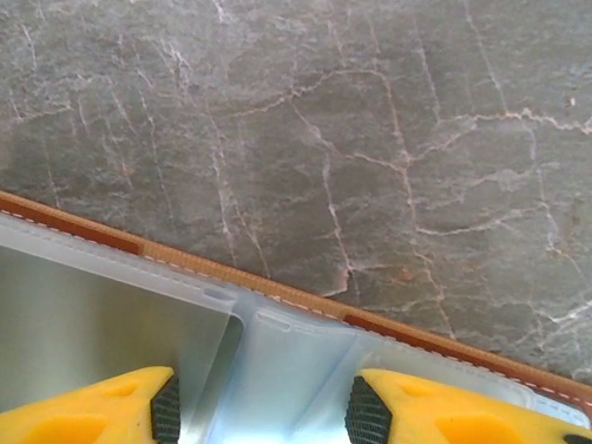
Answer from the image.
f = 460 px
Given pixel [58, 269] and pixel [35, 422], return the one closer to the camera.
Pixel [35, 422]
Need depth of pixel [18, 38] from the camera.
8.9 cm
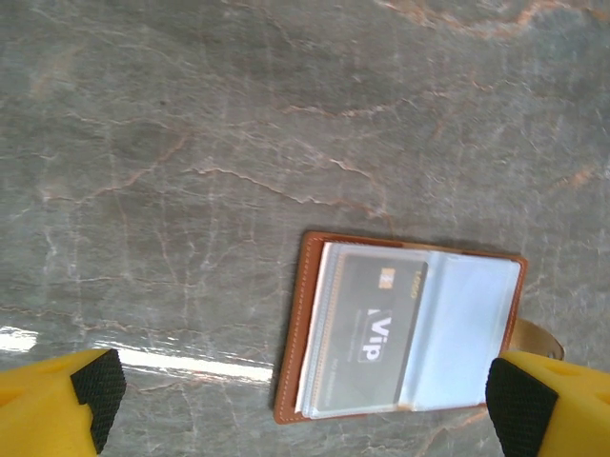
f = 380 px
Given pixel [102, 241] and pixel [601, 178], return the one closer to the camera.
Pixel [102, 241]
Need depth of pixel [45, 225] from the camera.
14.9 cm
